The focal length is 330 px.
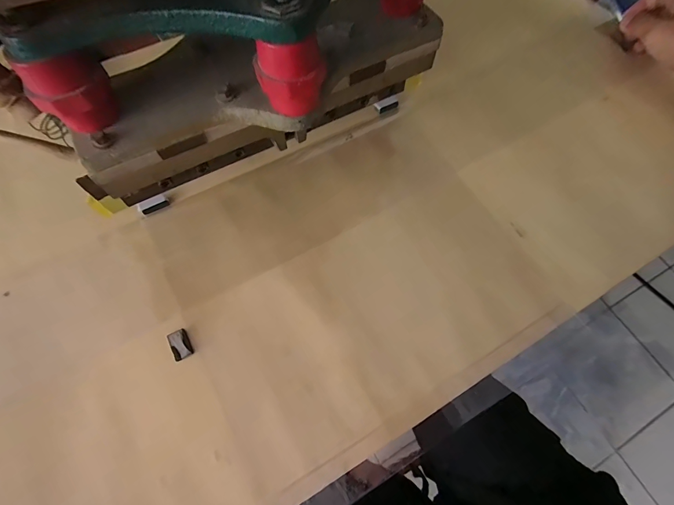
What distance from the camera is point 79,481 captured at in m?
0.227

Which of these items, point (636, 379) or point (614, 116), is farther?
point (636, 379)

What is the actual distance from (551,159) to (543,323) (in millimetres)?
175

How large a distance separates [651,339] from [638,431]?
0.323 m

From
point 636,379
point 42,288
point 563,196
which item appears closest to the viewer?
point 42,288

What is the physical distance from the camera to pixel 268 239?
0.302 meters

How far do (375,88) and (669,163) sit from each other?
33.0cm

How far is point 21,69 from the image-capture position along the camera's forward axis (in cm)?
16.6

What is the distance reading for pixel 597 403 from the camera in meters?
1.067

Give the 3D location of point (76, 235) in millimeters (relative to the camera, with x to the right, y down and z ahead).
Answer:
(-236, -15, 300)

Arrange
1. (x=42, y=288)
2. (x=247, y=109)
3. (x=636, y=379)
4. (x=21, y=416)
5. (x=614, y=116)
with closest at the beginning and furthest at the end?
1. (x=247, y=109)
2. (x=21, y=416)
3. (x=42, y=288)
4. (x=614, y=116)
5. (x=636, y=379)

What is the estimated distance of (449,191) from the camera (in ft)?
1.065

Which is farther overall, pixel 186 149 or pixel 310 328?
pixel 310 328

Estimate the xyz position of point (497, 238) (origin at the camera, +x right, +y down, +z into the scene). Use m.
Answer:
(0.147, -0.013, 0.306)

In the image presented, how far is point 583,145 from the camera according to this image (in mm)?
352

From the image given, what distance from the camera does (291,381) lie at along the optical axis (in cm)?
25.5

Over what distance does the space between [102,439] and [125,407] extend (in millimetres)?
24

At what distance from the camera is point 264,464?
23.5 centimetres

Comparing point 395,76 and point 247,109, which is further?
point 395,76

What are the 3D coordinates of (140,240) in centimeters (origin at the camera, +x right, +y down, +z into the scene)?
(-17.8, -1.1, 30.0)

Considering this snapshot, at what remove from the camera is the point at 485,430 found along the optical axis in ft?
1.540

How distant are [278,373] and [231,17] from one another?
0.228m

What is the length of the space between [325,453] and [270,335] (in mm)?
95
